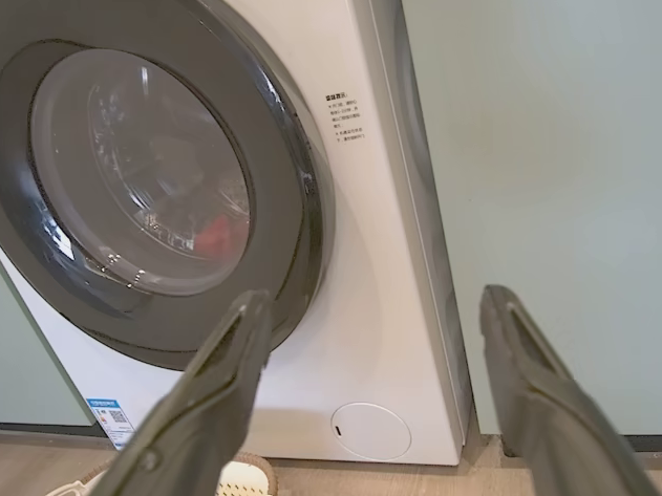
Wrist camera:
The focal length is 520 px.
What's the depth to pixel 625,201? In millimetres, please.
About 456 mm.
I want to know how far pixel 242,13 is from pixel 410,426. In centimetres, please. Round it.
Somewhere around 53 cm.
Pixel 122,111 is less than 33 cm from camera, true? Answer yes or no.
No
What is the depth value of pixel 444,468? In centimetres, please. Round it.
It's 72 cm away.
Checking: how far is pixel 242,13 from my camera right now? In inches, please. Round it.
18 in, roughly.
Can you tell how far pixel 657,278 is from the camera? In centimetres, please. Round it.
I'd say 48 cm.
